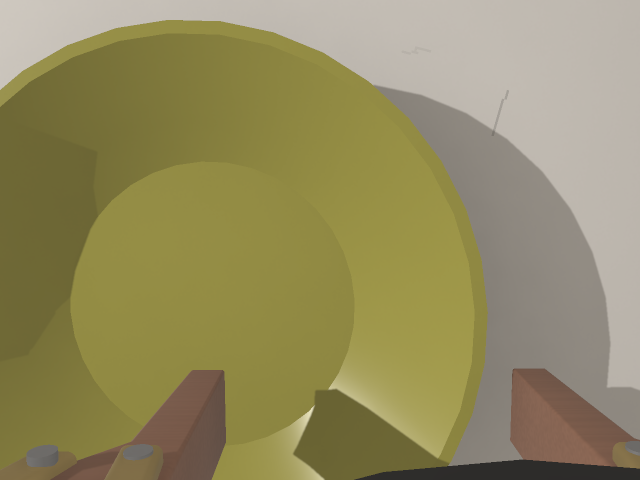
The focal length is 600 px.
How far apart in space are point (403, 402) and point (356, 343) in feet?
0.07

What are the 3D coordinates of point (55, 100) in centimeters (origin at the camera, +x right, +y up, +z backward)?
(-6.4, 3.4, -14.5)

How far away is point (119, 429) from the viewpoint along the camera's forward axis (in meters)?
0.17

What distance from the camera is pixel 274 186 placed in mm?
159

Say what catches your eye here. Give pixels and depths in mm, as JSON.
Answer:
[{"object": "plate", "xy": [196, 259], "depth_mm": 163}]

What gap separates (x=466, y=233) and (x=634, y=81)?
65mm

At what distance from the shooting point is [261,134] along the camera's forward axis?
6.04 inches

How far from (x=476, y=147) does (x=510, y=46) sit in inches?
1.09

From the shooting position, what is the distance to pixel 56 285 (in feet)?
0.54

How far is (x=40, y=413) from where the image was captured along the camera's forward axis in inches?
6.33

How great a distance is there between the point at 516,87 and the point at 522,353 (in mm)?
72

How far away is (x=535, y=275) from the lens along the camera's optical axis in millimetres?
160

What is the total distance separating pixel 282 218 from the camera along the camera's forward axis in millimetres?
160

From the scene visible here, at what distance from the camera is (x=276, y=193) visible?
15.9cm

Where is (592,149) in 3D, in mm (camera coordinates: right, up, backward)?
(72, 24, -156)
